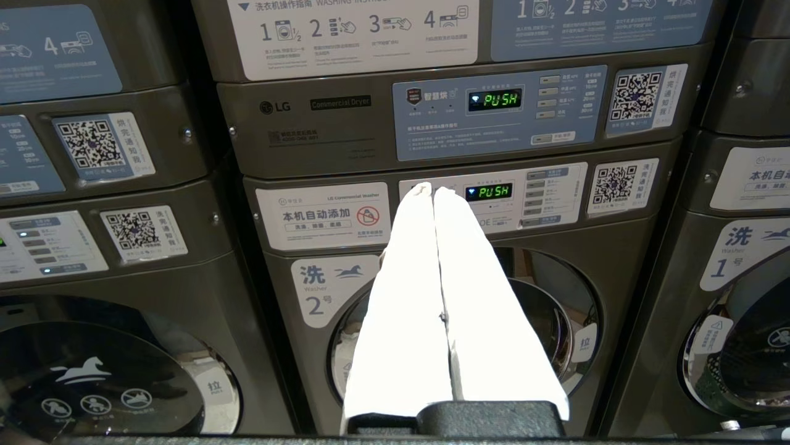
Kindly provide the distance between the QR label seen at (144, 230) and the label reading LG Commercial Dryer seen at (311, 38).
37.5cm
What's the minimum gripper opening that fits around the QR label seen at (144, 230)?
9.6cm
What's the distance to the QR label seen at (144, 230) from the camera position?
59.3cm
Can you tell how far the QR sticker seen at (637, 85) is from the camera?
54.4cm
